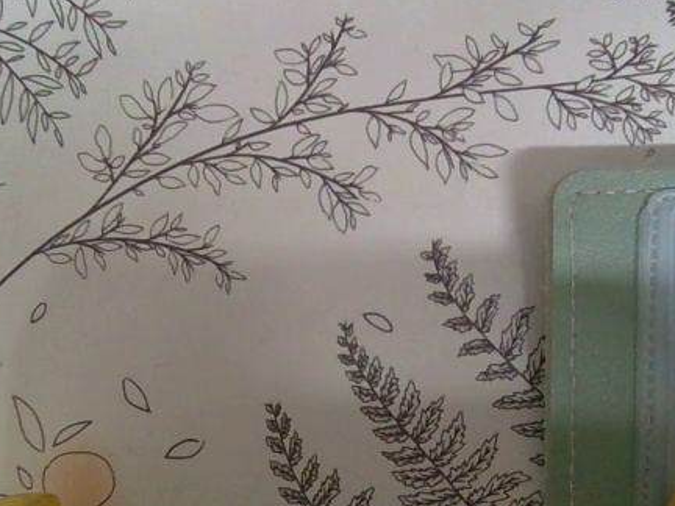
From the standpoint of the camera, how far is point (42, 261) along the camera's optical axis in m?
0.105

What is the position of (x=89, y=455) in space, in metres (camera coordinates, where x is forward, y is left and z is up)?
(0.102, 0.042, -0.034)

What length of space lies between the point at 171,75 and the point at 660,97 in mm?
81

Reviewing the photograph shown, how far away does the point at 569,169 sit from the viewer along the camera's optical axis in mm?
98

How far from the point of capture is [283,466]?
99mm

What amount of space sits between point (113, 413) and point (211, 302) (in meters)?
0.025

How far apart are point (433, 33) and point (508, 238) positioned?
0.036m

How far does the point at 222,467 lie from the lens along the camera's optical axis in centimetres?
10.0

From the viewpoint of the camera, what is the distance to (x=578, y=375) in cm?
9.0

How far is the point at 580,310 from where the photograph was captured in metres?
0.089

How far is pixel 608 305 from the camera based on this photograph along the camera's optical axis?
0.290 feet

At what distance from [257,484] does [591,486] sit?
5.3 cm

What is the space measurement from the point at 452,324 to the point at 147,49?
6.9 cm

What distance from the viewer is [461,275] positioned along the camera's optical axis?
9.9 cm

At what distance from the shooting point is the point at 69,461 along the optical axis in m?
0.102

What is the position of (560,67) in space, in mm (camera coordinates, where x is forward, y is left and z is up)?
(100, -36, 30)

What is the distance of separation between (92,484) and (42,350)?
0.024 meters

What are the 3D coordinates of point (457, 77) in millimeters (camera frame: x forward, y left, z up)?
(101, -20, 29)
